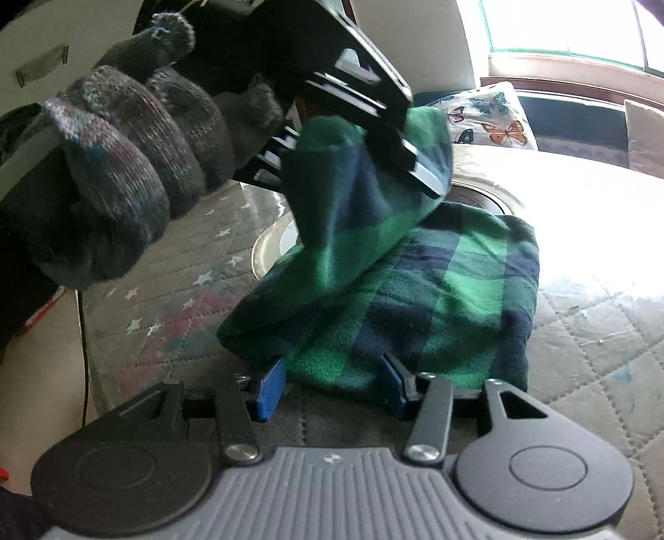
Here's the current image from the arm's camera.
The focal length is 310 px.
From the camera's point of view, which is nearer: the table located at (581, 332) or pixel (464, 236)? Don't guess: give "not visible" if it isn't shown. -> The table located at (581, 332) is closest.
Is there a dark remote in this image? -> no
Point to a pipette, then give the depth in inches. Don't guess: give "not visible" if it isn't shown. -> not visible
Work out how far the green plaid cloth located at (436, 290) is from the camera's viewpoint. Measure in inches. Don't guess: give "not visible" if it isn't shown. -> 7.5 in or so.
